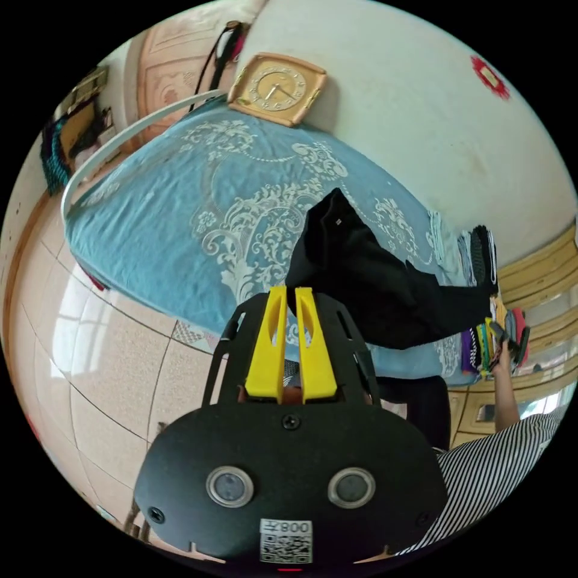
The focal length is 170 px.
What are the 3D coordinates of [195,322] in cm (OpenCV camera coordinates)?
(-22.1, 6.6, 35.5)

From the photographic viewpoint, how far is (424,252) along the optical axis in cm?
78.4

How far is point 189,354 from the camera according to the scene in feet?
2.834

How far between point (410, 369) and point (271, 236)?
0.686 m

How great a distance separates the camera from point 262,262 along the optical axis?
421mm

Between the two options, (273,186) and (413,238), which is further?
(413,238)

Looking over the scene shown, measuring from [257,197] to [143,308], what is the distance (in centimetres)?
94.3

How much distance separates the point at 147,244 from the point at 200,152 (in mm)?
433

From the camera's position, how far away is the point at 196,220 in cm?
38.8

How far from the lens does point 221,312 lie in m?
0.359

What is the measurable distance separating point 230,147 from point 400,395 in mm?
1384

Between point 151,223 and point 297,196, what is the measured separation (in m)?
0.470

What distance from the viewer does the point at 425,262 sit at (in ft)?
2.491

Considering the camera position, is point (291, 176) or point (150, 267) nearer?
point (150, 267)

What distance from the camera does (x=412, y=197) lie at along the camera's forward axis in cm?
94.5

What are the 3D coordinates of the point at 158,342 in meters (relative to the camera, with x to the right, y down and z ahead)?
(-0.790, 0.289, 0.803)

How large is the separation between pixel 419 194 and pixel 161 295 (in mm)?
1644

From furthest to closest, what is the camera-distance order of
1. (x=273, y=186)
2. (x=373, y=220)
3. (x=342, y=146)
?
(x=342, y=146) > (x=373, y=220) > (x=273, y=186)

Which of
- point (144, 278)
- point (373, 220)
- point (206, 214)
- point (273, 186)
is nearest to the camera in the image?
point (144, 278)

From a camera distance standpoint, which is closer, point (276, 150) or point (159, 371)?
point (276, 150)

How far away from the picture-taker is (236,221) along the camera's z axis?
16.90 inches

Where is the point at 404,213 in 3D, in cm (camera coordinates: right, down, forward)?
(67.5, -47.8, 80.9)

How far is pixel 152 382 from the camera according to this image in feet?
2.398
